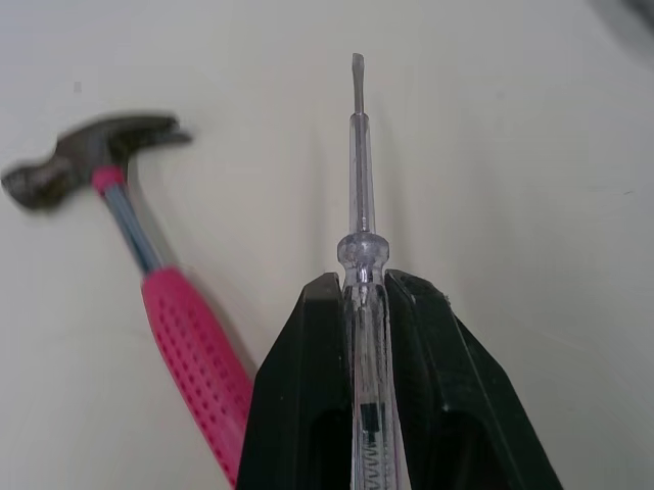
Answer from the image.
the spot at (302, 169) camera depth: 6.2in
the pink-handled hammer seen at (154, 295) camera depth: 5.3in
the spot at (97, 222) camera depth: 6.3in
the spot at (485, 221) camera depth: 5.6in
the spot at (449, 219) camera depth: 5.7in
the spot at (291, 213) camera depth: 6.0in
